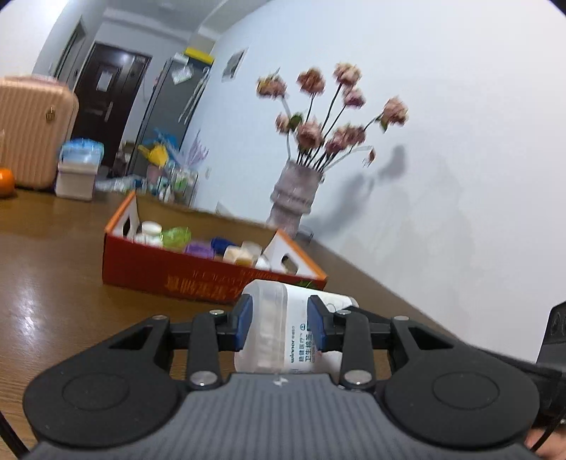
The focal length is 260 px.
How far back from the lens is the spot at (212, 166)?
199.7 cm
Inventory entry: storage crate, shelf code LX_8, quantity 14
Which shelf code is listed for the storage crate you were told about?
The shelf code listed for the storage crate is LX_8.
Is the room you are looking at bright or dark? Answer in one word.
Bright
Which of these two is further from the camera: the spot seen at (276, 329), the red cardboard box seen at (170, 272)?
The red cardboard box
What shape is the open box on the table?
Rectangular, with low sides
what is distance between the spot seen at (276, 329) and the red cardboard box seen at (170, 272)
22.4 cm
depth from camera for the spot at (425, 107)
70.2 cm
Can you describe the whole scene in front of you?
I see a wooden table with an open reddish box full of small items, a vase of pinkish flowers behind it, and a white ridged object close to my black gripper jaws. A tan chair back and a clear container with a blue lid are on the left. Behind them are a pale wall and a dark door.
